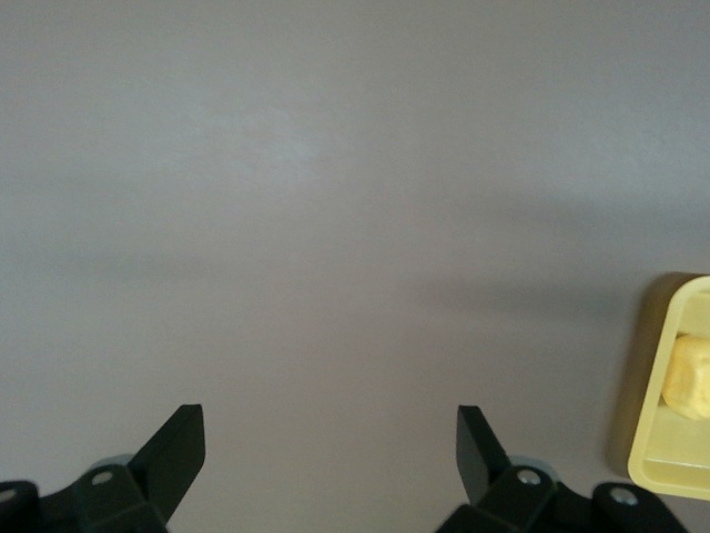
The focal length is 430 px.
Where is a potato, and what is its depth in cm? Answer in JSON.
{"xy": [689, 378], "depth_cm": 44.1}
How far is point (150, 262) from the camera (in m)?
0.523
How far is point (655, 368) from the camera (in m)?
0.459
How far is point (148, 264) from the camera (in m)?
0.524
